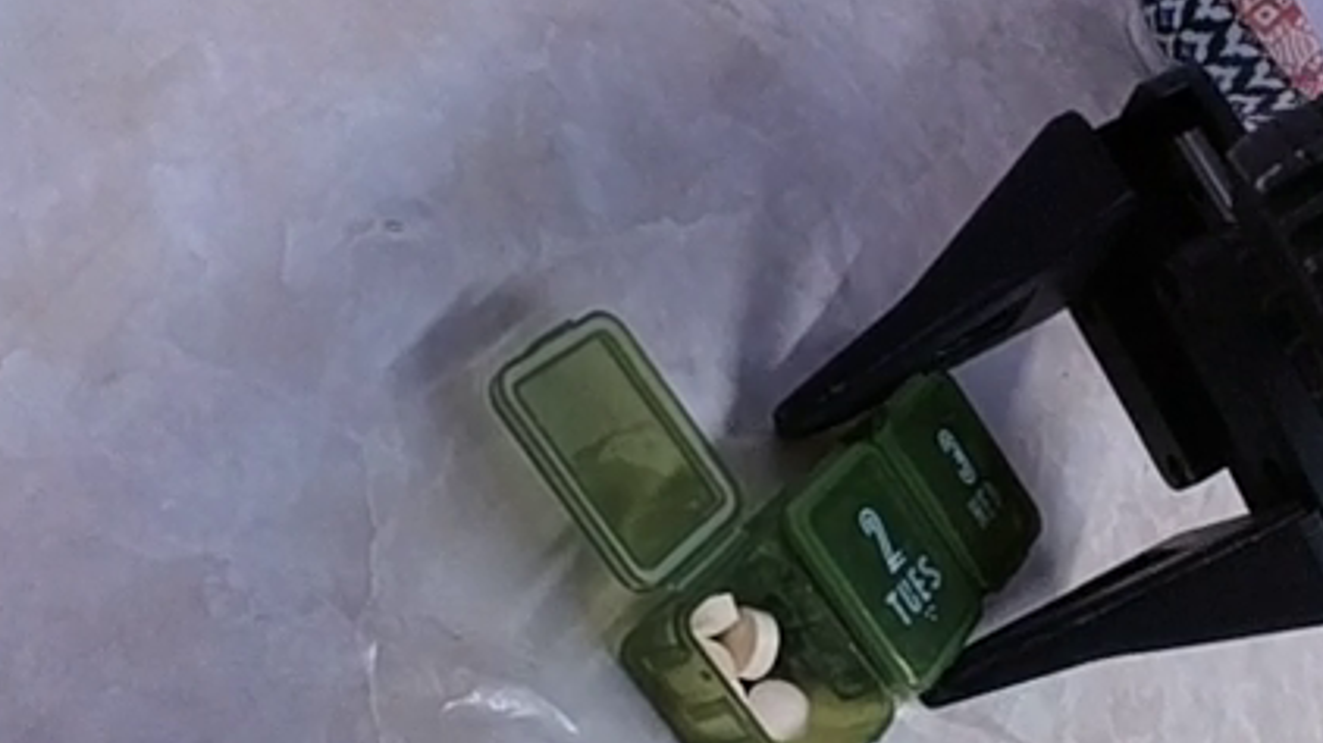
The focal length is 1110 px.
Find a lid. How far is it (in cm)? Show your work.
Location: (584, 402)
Endpoints: (539, 340), (694, 557)
Size in pixels = sqrt((694 - 539)**2 + (557 - 340)**2) = 267 px
True size ~ 4.1 cm
Depth = focal length * true size / size in pixels = 1110 * 4.1 / 267 = 17.0 cm
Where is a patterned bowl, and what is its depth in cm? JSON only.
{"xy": [1224, 17], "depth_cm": 36.3}
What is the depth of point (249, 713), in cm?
14.0
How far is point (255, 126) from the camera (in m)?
0.174
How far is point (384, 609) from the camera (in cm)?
15.7
